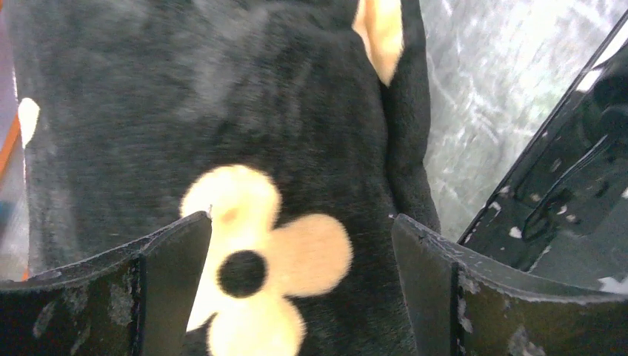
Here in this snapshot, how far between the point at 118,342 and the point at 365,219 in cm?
12.8

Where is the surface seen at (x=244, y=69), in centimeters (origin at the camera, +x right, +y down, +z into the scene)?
(-3.4, -5.5, 15.7)

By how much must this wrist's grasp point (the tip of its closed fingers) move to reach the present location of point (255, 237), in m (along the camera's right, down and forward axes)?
(-0.023, 0.012, 0.013)

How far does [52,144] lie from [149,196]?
9.1 cm

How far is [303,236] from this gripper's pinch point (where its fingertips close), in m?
0.022

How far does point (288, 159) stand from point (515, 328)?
0.122 metres

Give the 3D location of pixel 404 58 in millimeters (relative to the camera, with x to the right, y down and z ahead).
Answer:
(61, -81, 212)

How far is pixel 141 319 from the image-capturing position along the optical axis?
0.294ft

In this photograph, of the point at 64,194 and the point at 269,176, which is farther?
the point at 64,194

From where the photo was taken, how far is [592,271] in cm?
28.7

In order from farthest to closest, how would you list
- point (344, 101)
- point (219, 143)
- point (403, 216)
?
point (344, 101) > point (219, 143) > point (403, 216)

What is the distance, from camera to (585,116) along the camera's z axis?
279 mm

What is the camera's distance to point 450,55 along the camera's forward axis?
344 mm

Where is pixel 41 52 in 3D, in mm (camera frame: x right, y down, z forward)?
(-167, -79, 195)

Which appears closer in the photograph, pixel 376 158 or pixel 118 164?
pixel 118 164

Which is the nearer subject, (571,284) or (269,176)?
(269,176)

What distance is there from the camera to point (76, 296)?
65 mm

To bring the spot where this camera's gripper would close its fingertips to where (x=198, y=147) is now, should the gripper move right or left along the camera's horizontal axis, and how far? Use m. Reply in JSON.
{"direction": "left", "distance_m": 0.050}

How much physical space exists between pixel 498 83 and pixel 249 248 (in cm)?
30.9

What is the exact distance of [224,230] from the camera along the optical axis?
16.0 cm

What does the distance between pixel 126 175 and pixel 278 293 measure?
0.099 metres

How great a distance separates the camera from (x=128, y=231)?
0.544ft

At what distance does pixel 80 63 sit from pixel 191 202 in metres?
0.106

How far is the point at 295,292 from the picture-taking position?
0.165 meters

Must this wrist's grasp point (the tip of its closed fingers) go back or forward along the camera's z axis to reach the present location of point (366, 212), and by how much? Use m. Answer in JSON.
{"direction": "forward", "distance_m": 0.031}

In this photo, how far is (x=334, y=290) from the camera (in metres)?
0.167

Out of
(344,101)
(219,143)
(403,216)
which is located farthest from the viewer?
(344,101)
